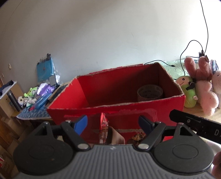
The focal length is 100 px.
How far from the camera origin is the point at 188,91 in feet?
0.778

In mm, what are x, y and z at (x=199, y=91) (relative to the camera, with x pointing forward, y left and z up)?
(210, -234, -1)

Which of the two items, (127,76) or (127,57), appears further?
(127,57)

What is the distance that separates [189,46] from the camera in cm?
51.1

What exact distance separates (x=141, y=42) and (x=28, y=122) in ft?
4.030

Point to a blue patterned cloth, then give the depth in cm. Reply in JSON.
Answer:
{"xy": [34, 114], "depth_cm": 48.0}

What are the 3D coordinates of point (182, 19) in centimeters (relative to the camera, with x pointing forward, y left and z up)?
(42.6, -43.4, 45.9)

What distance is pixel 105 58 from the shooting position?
694mm

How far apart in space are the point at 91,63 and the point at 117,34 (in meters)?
0.287

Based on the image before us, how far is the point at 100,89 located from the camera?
35.7 centimetres

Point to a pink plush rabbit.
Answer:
(203, 88)

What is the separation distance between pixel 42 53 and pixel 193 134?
3.554 feet

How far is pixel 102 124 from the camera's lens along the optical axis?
0.538 feet

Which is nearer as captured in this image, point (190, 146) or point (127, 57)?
point (190, 146)

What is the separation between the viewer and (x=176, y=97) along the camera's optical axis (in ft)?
0.478

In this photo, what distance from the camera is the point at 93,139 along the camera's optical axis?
21.0 centimetres

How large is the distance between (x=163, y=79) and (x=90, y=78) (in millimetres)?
230

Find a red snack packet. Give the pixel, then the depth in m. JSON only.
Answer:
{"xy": [103, 124], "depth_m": 0.167}

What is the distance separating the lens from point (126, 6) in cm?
46.6

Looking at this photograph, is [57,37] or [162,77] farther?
[57,37]

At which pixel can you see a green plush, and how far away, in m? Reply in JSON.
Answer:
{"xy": [188, 90], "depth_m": 0.237}
